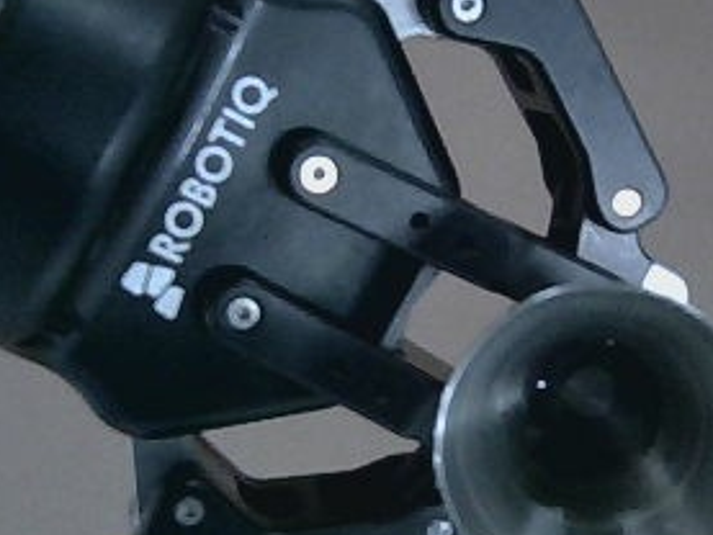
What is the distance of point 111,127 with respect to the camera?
0.172 metres

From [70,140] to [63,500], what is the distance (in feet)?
1.005

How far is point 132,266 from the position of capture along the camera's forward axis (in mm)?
185

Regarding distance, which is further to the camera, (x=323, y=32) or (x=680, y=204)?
(x=680, y=204)

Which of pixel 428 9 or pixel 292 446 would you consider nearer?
pixel 428 9

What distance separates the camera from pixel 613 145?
19.4 centimetres

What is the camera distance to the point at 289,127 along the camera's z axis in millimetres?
184

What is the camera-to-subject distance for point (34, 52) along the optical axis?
0.166 m

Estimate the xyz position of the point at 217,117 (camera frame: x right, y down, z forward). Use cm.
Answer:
(-2.0, -2.2, 18.1)

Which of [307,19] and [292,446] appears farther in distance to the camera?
[292,446]

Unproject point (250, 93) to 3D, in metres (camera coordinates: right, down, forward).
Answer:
(-0.016, -0.026, 0.182)

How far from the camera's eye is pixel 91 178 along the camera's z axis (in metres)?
0.174

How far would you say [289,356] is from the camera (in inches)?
7.47

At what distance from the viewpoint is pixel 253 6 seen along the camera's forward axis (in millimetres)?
180

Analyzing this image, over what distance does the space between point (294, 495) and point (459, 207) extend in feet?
0.220

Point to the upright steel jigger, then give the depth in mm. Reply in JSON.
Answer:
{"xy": [603, 446], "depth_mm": 202}

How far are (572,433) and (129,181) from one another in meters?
0.085
